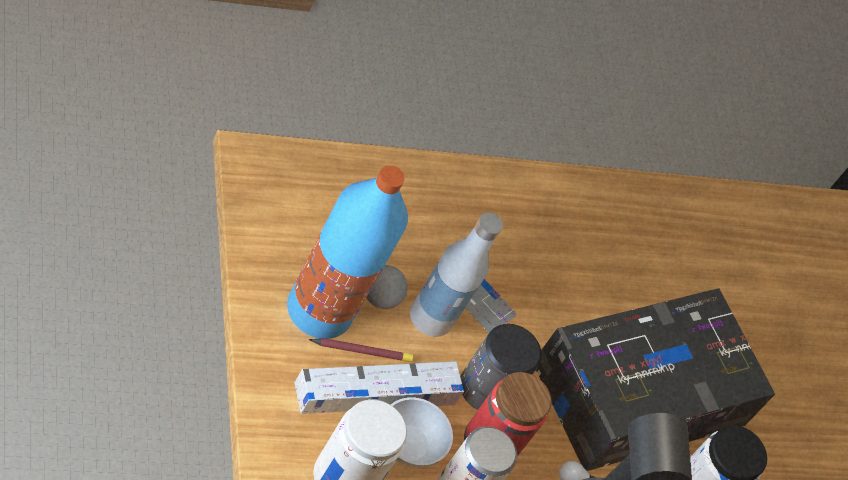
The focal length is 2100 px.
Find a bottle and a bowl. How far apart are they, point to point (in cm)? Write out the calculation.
Bottle: at (349, 255), depth ~ 249.7 cm
Bowl: at (424, 432), depth ~ 262.3 cm
Gap across the image ~ 24.0 cm
Depth gap = 262.3 - 249.7 = 12.6 cm
Total distance = sqrt(gap across the image**2 + depth gap**2) = sqrt(24.0**2 + 12.6**2) = 27.1 cm
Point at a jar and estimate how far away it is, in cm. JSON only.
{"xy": [730, 456], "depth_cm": 257.7}
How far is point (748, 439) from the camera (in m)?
2.599
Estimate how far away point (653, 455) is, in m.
2.187
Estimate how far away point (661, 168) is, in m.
4.214
